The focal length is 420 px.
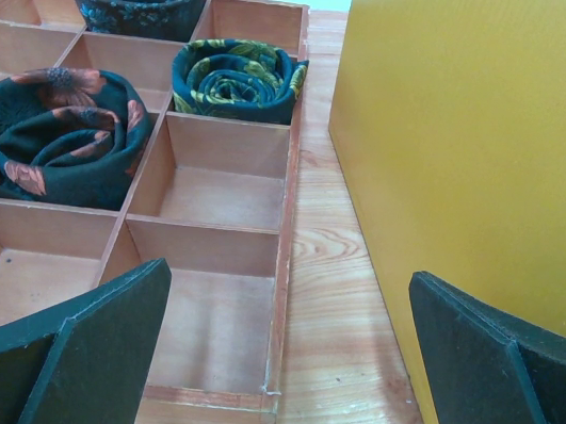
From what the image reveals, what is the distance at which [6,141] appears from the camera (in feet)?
0.742

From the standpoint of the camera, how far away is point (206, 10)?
0.357 metres

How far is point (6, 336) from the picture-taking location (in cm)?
7.8

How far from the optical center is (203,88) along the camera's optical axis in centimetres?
29.2

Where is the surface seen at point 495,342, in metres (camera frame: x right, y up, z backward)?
(0.045, -0.028, -0.087)

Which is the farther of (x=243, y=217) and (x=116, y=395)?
(x=243, y=217)

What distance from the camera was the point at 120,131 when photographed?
0.251 meters

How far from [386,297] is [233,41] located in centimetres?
21.4

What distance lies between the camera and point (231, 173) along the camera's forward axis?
0.304 meters

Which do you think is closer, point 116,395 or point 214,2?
point 116,395

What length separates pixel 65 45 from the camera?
32.6cm

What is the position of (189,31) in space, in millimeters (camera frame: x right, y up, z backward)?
(-76, 147, -342)

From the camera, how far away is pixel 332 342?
0.752 ft

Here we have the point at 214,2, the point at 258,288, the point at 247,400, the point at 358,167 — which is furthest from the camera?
the point at 214,2

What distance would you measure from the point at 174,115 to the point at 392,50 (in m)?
0.140

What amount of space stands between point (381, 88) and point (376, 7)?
0.144 ft

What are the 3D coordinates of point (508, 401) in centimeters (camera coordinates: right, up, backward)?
(4.5, -3.8, -8.0)

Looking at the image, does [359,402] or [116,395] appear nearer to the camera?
[116,395]

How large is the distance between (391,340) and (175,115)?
0.191 metres

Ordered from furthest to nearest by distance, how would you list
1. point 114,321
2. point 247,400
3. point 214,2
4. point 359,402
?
point 214,2 → point 359,402 → point 247,400 → point 114,321

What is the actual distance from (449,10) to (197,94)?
6.34 inches

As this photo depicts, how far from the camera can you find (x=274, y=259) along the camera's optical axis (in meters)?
0.237

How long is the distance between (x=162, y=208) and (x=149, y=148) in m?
0.045
